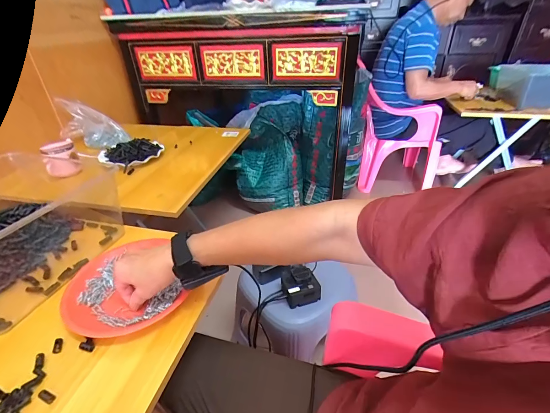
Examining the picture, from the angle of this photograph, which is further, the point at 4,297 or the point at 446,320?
the point at 4,297

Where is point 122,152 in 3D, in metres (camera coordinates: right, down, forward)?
(-0.452, -0.161, 0.850)

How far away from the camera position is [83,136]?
3.185 ft

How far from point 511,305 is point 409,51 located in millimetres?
1361

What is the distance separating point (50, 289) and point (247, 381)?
354 mm

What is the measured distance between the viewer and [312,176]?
1513 mm

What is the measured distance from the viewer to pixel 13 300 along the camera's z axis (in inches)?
17.60

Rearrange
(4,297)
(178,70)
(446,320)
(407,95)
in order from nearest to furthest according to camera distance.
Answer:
(446,320) → (4,297) → (178,70) → (407,95)

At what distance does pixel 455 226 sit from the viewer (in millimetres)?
231

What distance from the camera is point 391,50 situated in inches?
51.95

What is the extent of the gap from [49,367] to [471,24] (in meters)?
2.246

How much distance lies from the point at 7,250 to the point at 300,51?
100.3cm

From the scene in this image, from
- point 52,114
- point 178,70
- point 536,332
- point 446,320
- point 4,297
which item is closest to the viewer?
point 536,332

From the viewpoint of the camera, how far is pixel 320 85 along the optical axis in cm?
112.1

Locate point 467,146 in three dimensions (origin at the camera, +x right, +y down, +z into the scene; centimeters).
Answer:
(103.6, -32.3, 154.1)

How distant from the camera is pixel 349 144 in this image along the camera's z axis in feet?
4.561

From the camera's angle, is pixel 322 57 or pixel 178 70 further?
pixel 178 70

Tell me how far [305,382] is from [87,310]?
0.345 metres

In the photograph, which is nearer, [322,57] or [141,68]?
[322,57]

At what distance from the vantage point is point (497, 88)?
4.860ft

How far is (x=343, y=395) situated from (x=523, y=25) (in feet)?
7.634

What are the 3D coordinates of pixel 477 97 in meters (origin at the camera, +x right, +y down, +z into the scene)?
(1.012, -0.545, 1.437)

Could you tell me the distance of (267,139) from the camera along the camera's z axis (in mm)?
1449
